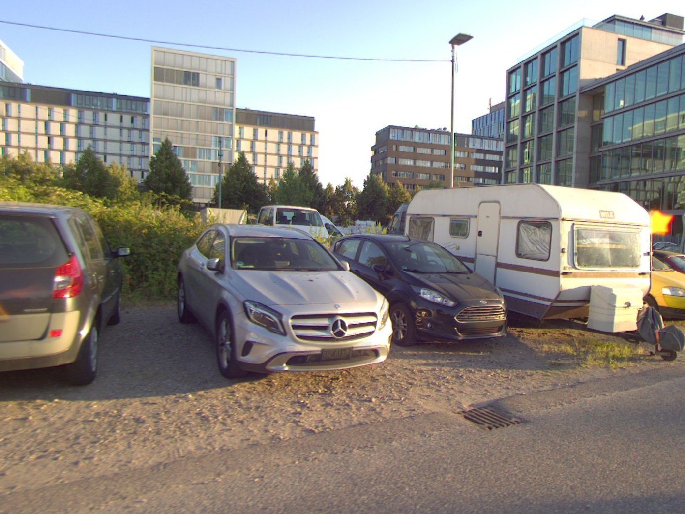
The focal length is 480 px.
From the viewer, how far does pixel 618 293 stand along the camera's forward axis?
6938mm

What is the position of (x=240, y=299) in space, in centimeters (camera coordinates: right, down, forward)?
(-97, 39, 466)

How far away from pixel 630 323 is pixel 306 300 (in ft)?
17.2

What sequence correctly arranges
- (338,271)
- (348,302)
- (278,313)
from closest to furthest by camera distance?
1. (278,313)
2. (348,302)
3. (338,271)

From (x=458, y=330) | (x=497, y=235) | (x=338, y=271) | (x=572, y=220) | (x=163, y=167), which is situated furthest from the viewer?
(x=163, y=167)

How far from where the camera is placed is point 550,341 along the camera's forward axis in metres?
7.40

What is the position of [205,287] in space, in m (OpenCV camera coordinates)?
(-1.52, 0.32, 5.45)

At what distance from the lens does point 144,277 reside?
942 centimetres

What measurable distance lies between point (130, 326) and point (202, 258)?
157 centimetres

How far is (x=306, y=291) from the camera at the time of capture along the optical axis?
482cm

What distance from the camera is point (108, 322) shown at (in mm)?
7059

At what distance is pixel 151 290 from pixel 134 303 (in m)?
0.72

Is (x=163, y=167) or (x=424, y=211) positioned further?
(x=163, y=167)

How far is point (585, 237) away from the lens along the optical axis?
284 inches

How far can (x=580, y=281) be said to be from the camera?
7.13 meters

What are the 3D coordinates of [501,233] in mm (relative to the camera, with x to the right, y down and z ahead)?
(2661, -379, 7990)

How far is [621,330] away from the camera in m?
7.06

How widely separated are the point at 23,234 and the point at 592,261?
8160 millimetres

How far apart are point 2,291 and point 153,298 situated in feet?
16.7

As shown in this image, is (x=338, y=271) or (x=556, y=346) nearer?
(x=338, y=271)

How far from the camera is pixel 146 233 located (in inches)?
398

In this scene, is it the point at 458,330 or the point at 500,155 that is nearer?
the point at 458,330

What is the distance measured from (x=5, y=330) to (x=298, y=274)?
2.65 meters
